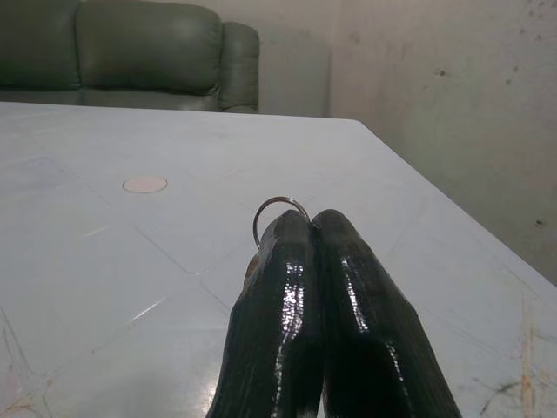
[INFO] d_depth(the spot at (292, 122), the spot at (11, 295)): 22 inches
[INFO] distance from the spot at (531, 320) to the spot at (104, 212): 15 inches
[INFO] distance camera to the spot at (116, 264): 11 inches
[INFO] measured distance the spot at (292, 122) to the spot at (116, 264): 24 inches
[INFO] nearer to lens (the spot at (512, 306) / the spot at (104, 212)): the spot at (512, 306)
